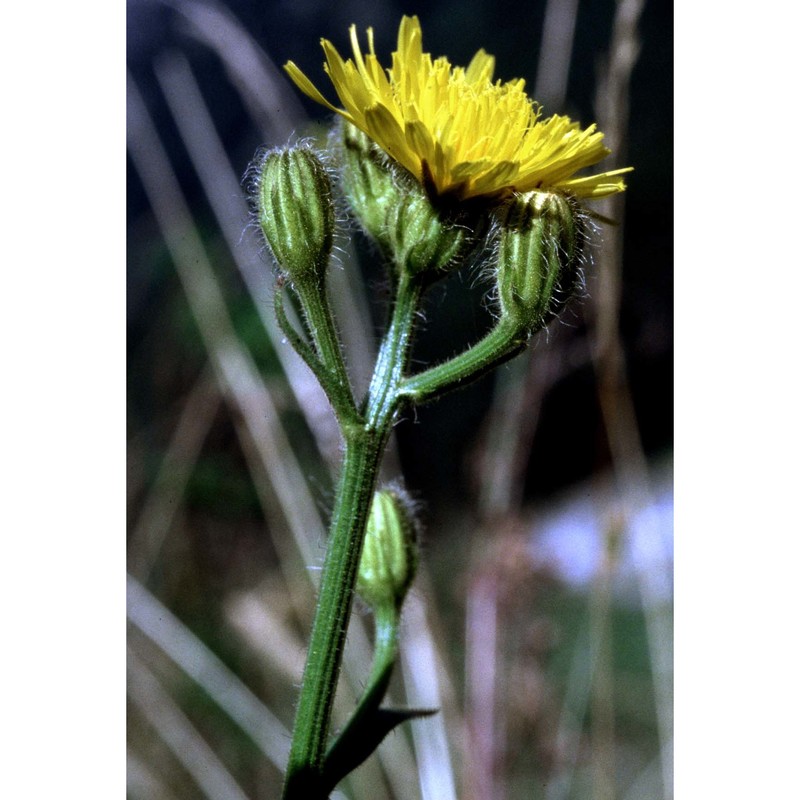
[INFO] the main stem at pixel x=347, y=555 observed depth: 14 centimeters
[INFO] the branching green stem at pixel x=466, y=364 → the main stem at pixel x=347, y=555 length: 2 centimeters
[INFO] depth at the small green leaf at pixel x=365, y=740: 14 centimeters
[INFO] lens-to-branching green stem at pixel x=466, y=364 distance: 14 centimeters
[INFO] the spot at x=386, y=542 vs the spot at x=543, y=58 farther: the spot at x=543, y=58
